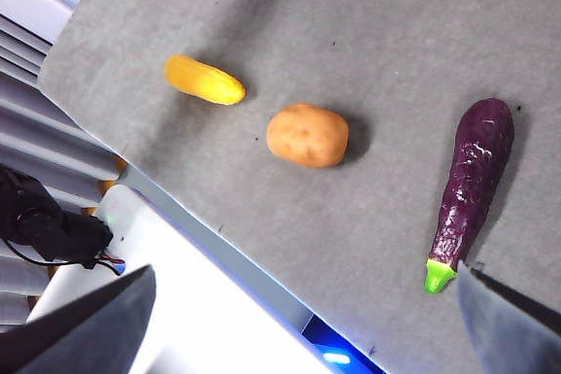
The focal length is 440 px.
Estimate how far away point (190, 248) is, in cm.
51.9
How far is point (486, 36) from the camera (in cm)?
41.5
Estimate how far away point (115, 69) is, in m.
0.679
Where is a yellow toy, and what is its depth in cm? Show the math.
Position in the image: (204, 80)
Opposite edges: (198, 97), (211, 66)
Size in pixels = √((211 − 198)² + (97 − 66)²) = 34 px
Actual size ≈ 4.2 cm
Depth = focal length × actual size / size in pixels = 440 × 4.2 / 34 = 54.4 cm
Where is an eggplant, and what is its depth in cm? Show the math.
Position in the image: (472, 187)
Opposite edges: (444, 191), (491, 202)
Size in pixels = √((491 − 444)² + (202 − 191)²) = 48 px
Actual size ≈ 3.8 cm
Depth = focal length × actual size / size in pixels = 440 × 3.8 / 48 = 34.8 cm
